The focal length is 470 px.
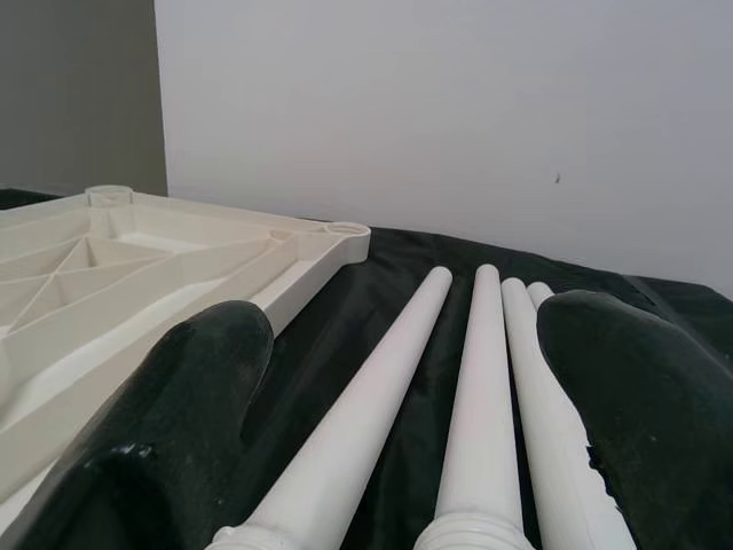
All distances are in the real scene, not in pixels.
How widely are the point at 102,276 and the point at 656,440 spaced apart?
385 mm

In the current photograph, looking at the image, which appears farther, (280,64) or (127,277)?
(280,64)

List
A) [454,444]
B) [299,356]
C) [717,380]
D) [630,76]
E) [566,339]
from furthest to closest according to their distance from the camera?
[630,76], [299,356], [454,444], [566,339], [717,380]

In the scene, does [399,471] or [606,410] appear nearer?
[606,410]

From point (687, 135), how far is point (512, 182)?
17.0 cm

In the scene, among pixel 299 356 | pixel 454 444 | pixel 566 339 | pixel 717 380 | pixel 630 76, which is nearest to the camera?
pixel 717 380

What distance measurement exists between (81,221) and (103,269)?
0.557ft

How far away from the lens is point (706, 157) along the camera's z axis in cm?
45.5

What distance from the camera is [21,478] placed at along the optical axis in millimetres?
190

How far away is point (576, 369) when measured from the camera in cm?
8.6

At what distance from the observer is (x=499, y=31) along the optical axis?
0.473m

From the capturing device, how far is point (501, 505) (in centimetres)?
17.4

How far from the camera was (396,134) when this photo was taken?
527 millimetres

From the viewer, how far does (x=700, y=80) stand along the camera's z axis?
1.448 ft

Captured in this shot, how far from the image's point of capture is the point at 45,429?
209mm

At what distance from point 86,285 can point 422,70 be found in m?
0.388

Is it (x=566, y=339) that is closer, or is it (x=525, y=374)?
(x=566, y=339)

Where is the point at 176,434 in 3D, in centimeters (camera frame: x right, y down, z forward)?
(-2.4, 2.1, 5.9)

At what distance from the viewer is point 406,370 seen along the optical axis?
0.273m

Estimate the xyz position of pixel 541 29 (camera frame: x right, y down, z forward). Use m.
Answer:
(0.176, -0.241, 0.463)

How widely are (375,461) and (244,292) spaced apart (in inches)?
8.32

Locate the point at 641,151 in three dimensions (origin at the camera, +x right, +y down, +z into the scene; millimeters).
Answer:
(282, -119, 469)

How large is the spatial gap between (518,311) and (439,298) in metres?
0.065
